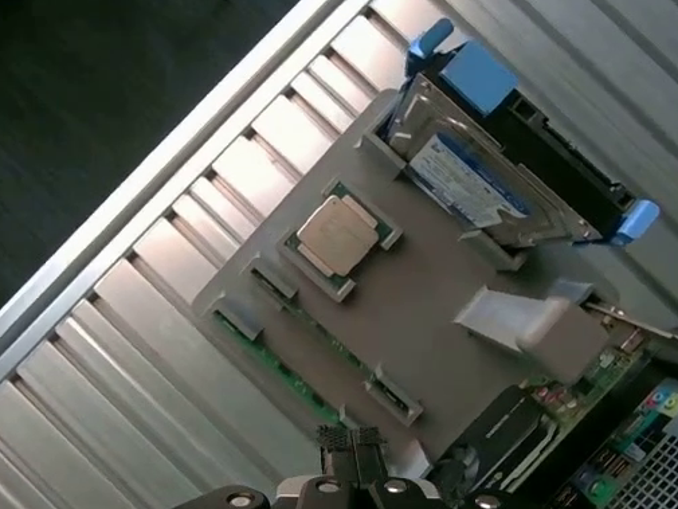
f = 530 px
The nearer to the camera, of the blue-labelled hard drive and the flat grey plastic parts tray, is the blue-labelled hard drive.
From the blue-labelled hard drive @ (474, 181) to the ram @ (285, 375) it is 171 mm.
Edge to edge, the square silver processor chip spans 50 mm.
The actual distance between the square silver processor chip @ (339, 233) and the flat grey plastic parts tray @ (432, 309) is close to 83 mm.
